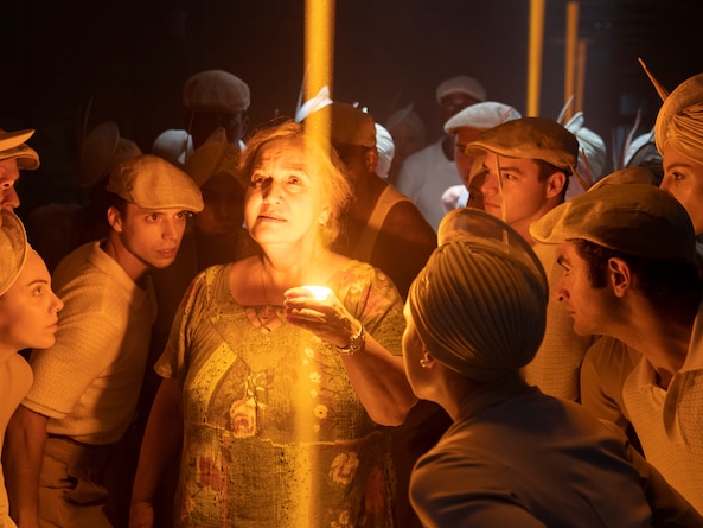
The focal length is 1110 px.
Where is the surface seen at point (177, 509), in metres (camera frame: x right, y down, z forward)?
(-0.58, 0.82, 3.65)

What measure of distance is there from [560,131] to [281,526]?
188 centimetres

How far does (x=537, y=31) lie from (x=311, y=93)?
30.8 ft

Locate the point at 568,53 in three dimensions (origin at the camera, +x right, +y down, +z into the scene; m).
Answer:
(3.24, -3.14, 16.77)

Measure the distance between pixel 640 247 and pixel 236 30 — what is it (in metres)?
7.90

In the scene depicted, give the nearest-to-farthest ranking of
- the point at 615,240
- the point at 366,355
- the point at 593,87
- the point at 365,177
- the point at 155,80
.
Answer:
1. the point at 615,240
2. the point at 366,355
3. the point at 365,177
4. the point at 155,80
5. the point at 593,87

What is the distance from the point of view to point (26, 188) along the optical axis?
10111 millimetres

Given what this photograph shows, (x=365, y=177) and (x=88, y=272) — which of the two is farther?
(x=365, y=177)

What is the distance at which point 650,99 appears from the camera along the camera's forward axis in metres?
18.4

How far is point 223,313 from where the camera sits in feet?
12.1

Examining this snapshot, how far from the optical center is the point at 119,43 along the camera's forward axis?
410 inches

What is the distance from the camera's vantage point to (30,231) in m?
5.77

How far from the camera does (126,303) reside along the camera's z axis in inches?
164

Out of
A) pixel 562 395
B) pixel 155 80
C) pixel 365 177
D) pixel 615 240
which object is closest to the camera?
pixel 615 240

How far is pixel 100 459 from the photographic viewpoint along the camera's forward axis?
418cm

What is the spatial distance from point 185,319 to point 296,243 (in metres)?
0.47

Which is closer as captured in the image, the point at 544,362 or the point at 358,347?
the point at 358,347

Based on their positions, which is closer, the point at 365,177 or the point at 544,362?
the point at 544,362

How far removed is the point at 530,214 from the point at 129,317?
1.58m

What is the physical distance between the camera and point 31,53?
34.0 feet

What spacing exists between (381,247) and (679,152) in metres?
1.42

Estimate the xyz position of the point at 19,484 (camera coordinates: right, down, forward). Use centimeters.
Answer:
(-117, 78, 385)

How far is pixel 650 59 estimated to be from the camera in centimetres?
1868
